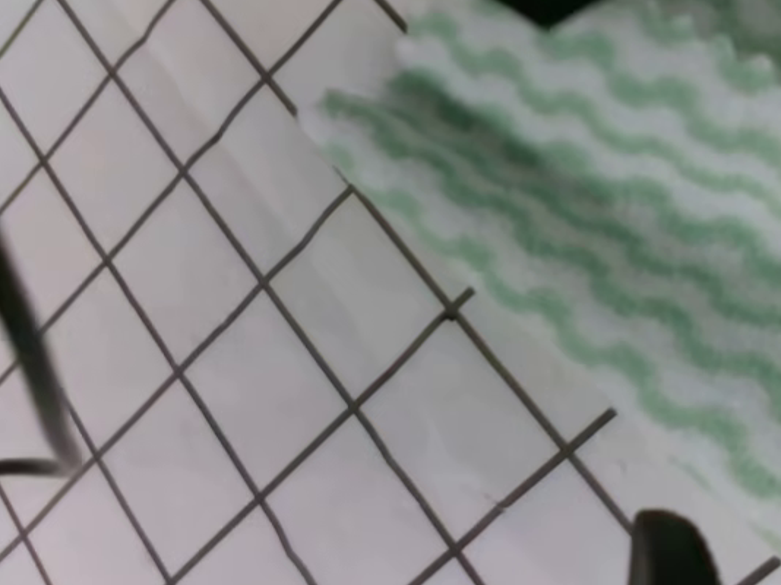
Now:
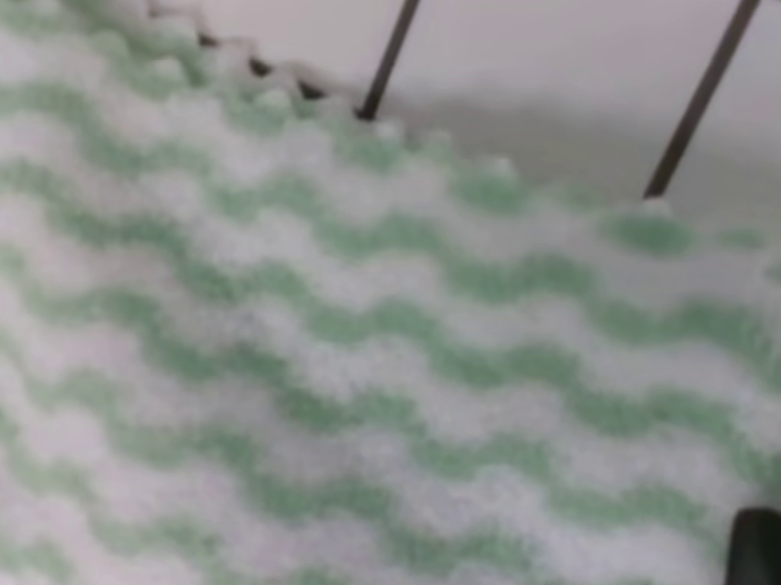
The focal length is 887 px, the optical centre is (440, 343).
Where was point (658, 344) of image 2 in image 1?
out of view
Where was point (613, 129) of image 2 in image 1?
out of view
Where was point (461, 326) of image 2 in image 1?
out of view
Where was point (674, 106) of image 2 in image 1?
out of view
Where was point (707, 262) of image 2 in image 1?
out of view
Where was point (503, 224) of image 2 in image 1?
out of view
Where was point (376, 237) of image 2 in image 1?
out of view
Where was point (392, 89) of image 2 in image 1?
out of view
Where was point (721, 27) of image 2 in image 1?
out of view
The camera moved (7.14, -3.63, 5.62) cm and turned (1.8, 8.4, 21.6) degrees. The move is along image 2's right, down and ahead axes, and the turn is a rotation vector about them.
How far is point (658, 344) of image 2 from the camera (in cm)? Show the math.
Match in image 1: out of view, so can't triangulate
Depth by eye: about 13.8 cm
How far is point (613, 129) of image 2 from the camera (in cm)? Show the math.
Match in image 1: out of view, so can't triangulate
Depth by eye: about 14.1 cm
